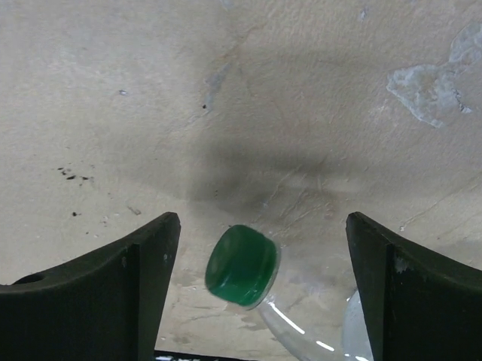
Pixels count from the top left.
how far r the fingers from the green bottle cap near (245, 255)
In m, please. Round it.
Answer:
The fingertips are 0.02m from the green bottle cap near (245, 255).
